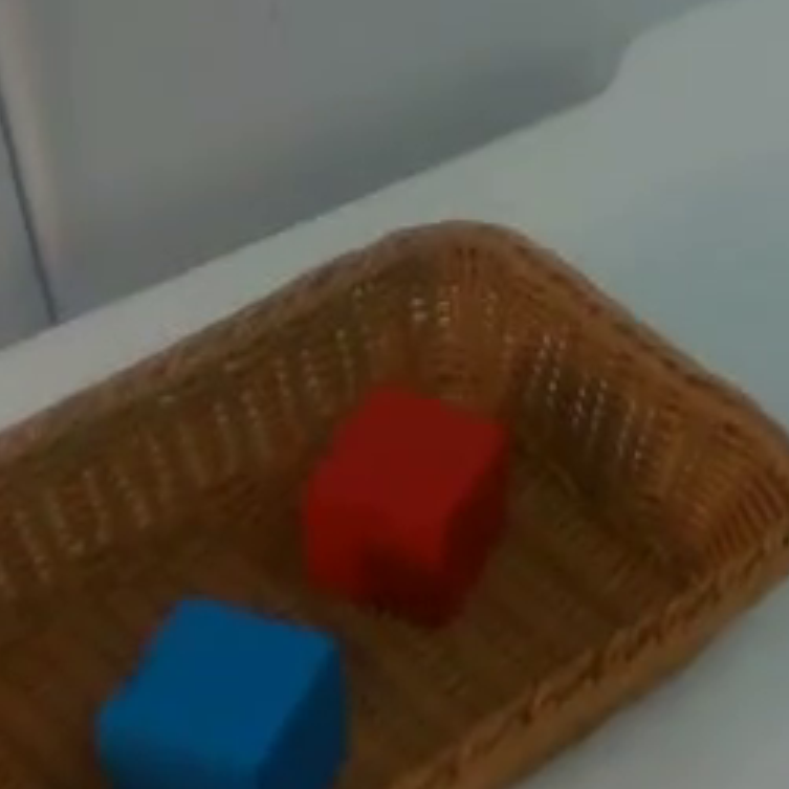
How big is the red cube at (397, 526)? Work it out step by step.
Actual size ≈ 6.7 cm
Edge pixels: (369, 603), (444, 403)
Size in the image = √((444 − 369)² + (603 − 403)²) = 214 px
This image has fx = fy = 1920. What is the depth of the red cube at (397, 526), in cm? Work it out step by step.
Depth = focal length × actual size ÷ size in the image = 1920 × 6.7 ÷ 214 = 60.1 cm
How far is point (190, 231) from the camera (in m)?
0.772
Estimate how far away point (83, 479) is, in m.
0.598
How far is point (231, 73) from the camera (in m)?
0.737
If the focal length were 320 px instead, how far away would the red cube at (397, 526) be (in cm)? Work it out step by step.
Depth = focal length × actual size ÷ size in the image = 320 × 6.7 ÷ 214 = 10.0 cm
